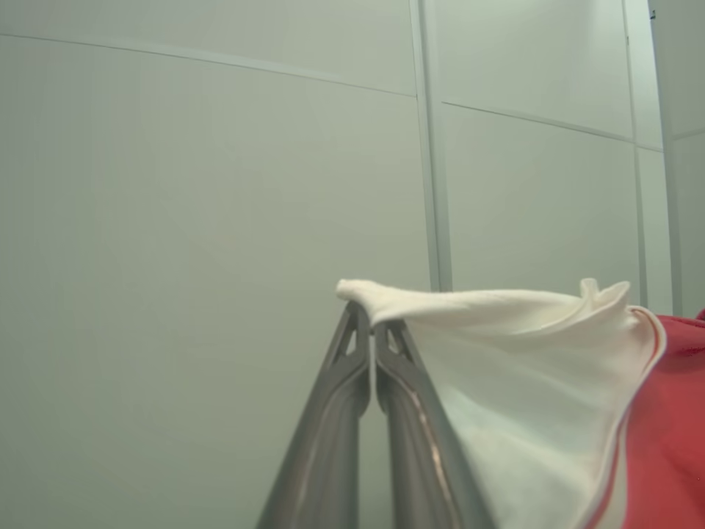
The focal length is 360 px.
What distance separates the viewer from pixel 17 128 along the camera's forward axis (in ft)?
1.537

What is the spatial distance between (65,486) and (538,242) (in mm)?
930

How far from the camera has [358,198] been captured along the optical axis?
2.039 feet

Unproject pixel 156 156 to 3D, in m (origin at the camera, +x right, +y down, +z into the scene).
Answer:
(-0.271, -0.150, 0.520)

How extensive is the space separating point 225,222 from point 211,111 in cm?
16.3

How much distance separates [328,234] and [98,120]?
1.137ft

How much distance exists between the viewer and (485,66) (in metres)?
0.757

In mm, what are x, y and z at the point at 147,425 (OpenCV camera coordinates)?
(-281, 220, 496)

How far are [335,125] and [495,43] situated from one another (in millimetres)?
446

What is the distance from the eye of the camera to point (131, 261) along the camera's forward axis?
19.77 inches

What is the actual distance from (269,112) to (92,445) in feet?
1.732

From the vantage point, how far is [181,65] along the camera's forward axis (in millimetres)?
535

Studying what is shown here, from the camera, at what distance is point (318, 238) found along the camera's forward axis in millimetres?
593

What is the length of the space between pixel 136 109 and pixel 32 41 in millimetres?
141

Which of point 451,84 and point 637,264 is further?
point 637,264

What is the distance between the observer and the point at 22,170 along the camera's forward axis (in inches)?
18.44

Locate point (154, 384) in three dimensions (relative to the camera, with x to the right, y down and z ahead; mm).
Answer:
(-272, 166, 503)

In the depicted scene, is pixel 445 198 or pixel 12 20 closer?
pixel 12 20

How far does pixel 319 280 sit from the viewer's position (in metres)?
0.588

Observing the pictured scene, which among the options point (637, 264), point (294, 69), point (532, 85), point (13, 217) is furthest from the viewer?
point (637, 264)

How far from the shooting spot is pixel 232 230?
54.8 centimetres

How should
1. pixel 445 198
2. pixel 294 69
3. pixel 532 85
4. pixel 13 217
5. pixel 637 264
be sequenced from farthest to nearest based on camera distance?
pixel 637 264 > pixel 532 85 > pixel 445 198 > pixel 294 69 > pixel 13 217

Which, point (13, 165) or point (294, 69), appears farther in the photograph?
point (294, 69)
